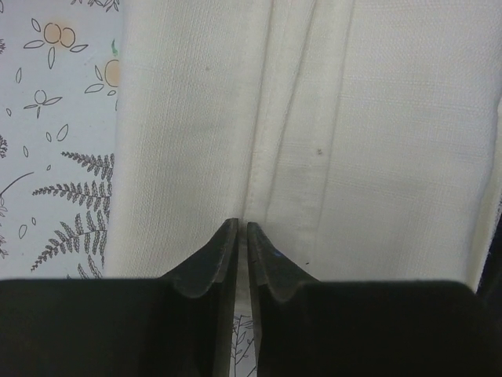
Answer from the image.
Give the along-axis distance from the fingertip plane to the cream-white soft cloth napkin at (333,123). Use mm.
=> Around 30 mm
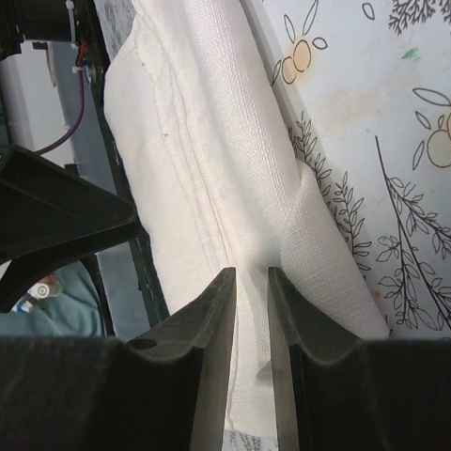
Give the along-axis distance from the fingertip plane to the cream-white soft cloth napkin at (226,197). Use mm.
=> Around 30 mm
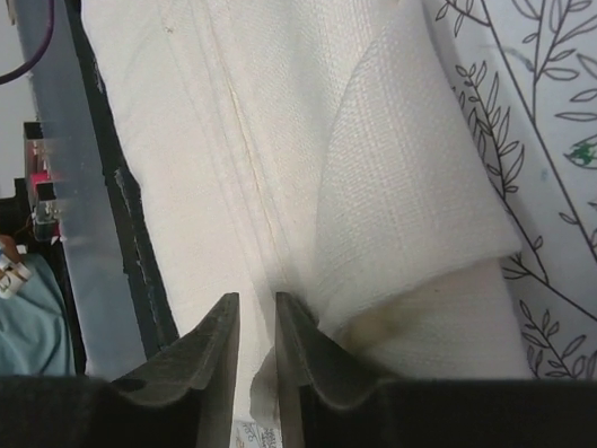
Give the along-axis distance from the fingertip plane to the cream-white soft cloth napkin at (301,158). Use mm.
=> Around 19 mm
